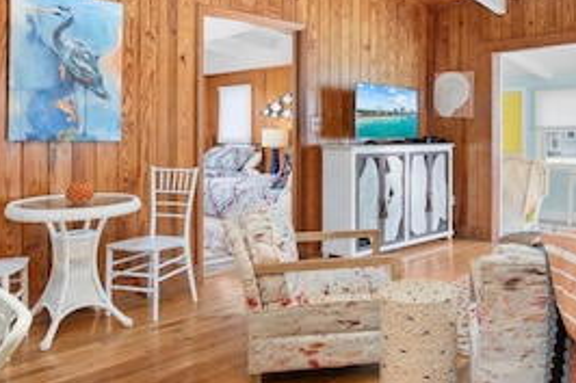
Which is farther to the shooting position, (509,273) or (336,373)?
(336,373)

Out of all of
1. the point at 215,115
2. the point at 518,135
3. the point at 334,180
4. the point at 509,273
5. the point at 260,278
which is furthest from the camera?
the point at 215,115

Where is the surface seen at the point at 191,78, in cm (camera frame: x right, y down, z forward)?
(-67, -88, 434)

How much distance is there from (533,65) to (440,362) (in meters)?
6.05

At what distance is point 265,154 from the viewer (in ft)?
25.2

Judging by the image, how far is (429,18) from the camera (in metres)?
5.85

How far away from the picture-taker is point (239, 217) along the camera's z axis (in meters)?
2.66

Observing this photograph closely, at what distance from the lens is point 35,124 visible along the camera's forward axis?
379 cm

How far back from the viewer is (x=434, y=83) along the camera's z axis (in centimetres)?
587

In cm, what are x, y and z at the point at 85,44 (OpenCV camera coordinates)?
(-126, -99, 387)

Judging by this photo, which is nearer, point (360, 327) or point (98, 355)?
point (360, 327)

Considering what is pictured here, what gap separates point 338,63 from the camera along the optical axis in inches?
202

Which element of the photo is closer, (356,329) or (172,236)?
(356,329)

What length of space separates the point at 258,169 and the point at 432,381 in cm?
569

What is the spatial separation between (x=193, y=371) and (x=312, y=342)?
669 mm

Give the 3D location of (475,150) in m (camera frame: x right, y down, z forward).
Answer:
(2.05, -0.45, 5.59)

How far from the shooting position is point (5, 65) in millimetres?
3703

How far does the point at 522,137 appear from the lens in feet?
24.8

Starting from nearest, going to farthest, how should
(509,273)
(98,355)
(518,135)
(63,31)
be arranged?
1. (509,273)
2. (98,355)
3. (63,31)
4. (518,135)

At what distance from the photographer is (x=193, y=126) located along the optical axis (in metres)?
4.36

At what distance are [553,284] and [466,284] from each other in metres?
2.28

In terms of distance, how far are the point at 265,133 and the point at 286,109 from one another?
45 cm

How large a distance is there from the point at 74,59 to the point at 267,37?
154 inches
